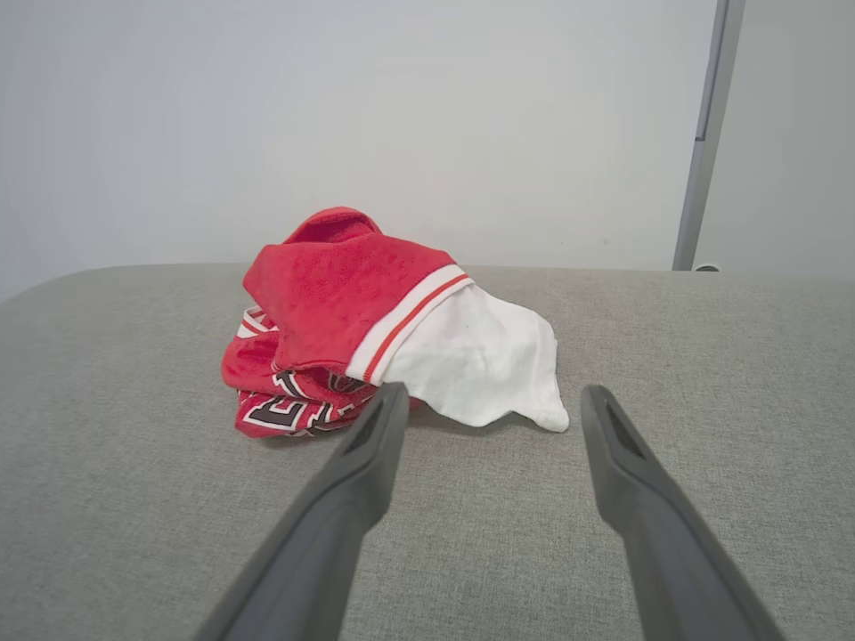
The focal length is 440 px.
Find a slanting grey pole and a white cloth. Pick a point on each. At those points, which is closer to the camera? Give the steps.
Slanting grey pole: at (725, 47), depth ≈ 52.1 cm
White cloth: at (476, 357), depth ≈ 26.1 cm
Depths: 26.1 < 52.1
Closer to the camera: white cloth
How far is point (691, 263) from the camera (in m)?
0.69
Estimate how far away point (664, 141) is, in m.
0.57
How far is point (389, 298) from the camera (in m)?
0.26
